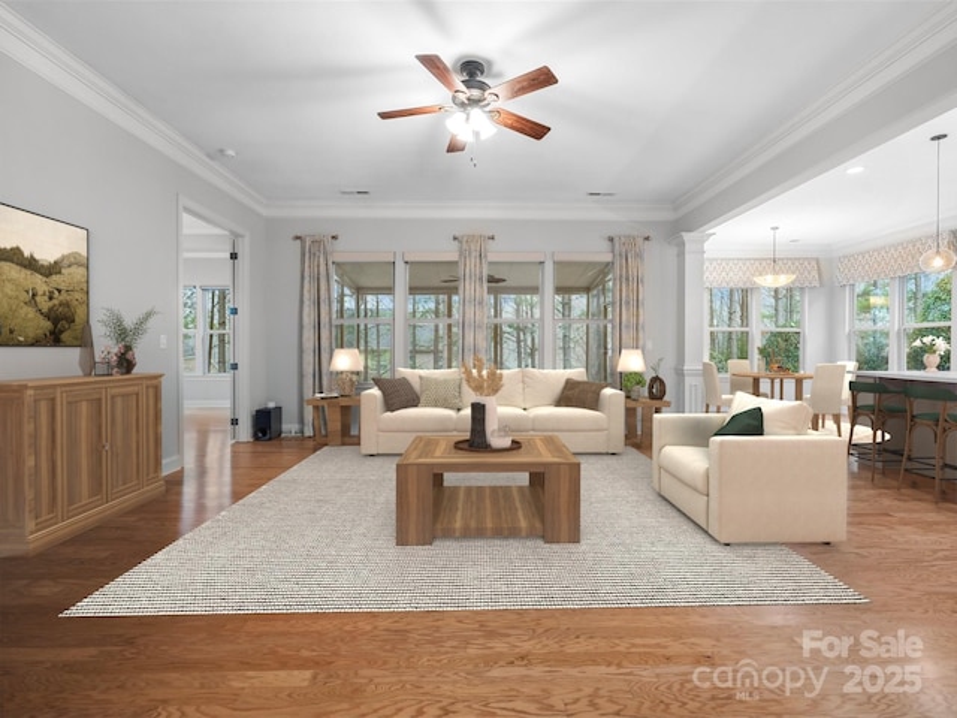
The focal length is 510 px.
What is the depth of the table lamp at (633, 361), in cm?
600.0
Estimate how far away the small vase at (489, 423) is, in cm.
332.0
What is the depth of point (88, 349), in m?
3.494
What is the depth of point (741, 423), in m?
3.051
